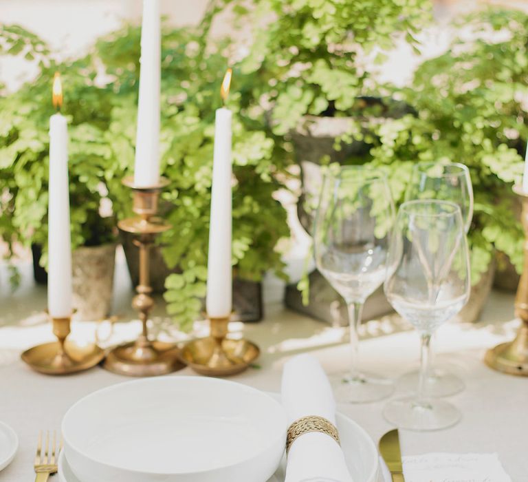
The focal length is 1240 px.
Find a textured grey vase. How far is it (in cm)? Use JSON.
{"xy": [93, 281], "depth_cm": 132.8}
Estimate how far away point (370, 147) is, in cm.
132.6
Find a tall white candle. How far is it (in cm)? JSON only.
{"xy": [221, 216], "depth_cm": 118.0}
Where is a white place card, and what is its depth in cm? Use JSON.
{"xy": [452, 467], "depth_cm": 104.1}
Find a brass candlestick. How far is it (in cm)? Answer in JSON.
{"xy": [144, 347], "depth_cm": 122.8}
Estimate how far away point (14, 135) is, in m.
1.278
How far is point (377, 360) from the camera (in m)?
1.266
